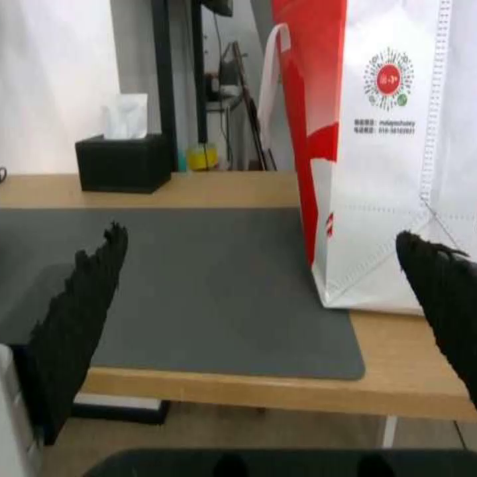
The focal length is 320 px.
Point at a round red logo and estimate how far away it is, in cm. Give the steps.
Position in the image: (387, 80)
Endpoints: (376, 79), (401, 79)
Apparent size = 401 − 376 = 25 px
Physical size ≈ 2.3 cm
Depth = focal length × physical size ÷ apparent size = 320 × 2.3 ÷ 25 = 29.4 cm
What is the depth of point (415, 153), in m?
0.327
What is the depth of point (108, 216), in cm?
67.0
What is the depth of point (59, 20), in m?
0.876
